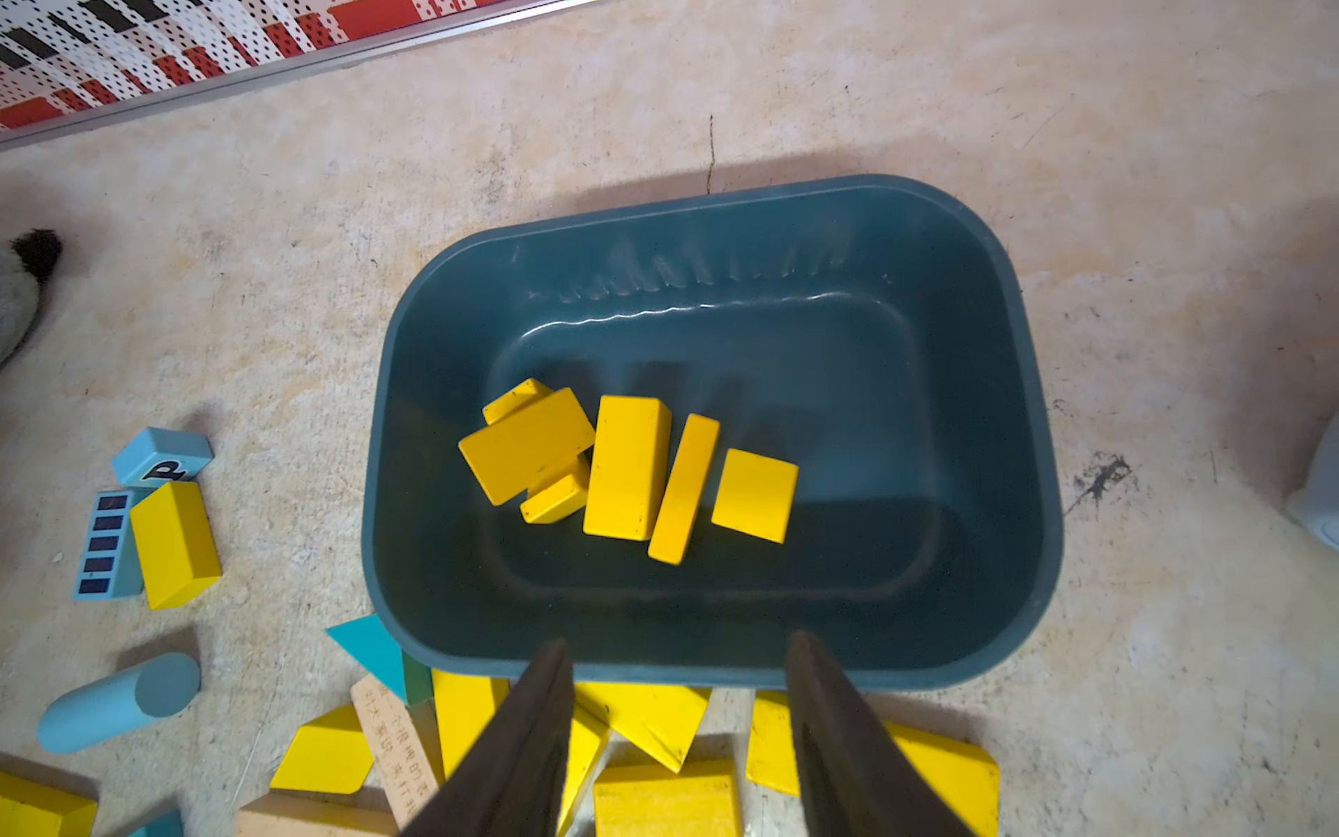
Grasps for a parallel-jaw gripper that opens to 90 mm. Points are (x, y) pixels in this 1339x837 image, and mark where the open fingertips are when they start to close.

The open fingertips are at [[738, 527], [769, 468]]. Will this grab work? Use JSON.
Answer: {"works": false, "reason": "too_narrow"}

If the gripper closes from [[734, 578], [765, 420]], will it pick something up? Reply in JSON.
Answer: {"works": true}

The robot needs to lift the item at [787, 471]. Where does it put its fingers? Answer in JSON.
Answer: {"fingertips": [[716, 560], [789, 437]]}

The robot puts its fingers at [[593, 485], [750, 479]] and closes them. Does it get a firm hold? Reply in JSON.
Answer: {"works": false, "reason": "blocked"}

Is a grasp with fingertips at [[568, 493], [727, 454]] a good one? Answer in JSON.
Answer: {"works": false, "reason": "blocked"}

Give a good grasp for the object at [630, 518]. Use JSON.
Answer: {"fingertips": [[635, 557], [670, 396]]}

